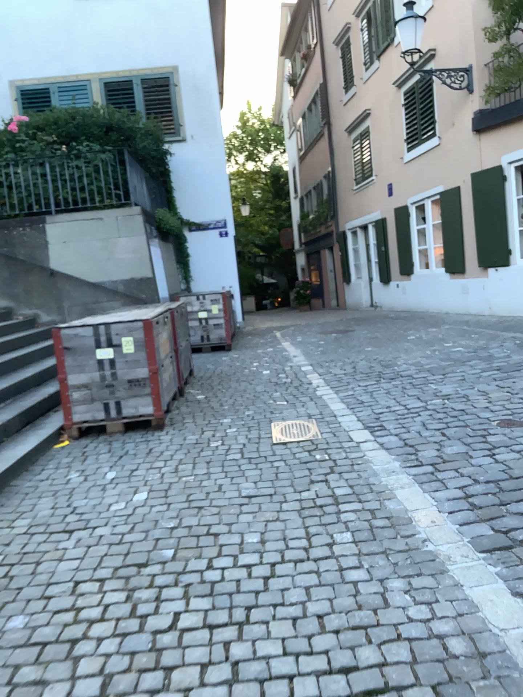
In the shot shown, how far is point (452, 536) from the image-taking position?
103 inches

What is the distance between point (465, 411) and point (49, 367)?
337 centimetres

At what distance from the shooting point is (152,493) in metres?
3.48

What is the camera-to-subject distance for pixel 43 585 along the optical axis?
2.54m

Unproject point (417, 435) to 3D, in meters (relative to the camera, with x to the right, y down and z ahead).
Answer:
(1.08, 0.65, 4.02)

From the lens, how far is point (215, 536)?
2854 mm

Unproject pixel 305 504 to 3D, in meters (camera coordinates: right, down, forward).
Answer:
(0.24, 0.88, 3.15)

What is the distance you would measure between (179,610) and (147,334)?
2874mm

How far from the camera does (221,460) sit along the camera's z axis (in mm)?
3959

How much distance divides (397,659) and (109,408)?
343 centimetres

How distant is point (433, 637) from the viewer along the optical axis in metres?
1.97

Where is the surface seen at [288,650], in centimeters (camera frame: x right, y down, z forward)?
(10, 105, 198)

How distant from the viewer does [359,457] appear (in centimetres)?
377

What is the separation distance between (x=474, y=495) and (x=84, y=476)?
243 cm

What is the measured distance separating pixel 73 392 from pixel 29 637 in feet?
9.22

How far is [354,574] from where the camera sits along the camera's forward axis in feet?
7.89

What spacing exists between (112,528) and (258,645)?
1.29m

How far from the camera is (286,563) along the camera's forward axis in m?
2.55
